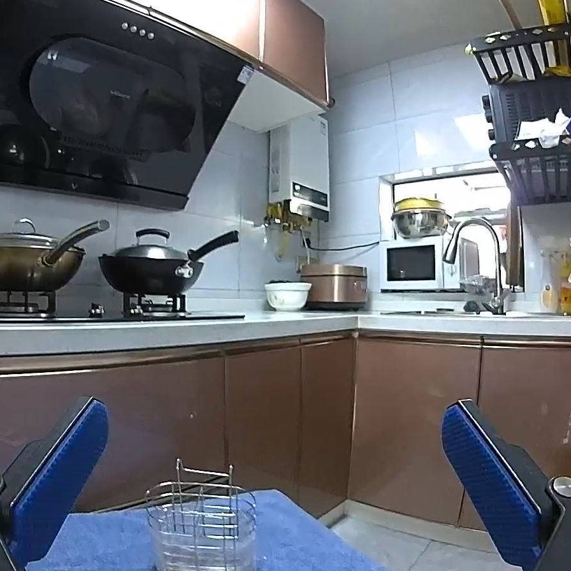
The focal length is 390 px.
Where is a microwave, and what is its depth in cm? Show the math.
Location: (413, 264)
Edges: (429, 237), (430, 291)
Size in pixels = sqrt((430 - 429)^2 + (291 - 237)^2) = 54 px
Real size ≈ 24.7 cm
Distance = focal length * real size / size in pixels = 390 * 24.7 / 54 = 178.4 cm
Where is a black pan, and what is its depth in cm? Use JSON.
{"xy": [144, 267], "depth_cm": 101.9}
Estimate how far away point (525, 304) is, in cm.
143.5
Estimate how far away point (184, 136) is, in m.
1.17
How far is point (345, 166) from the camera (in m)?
2.06
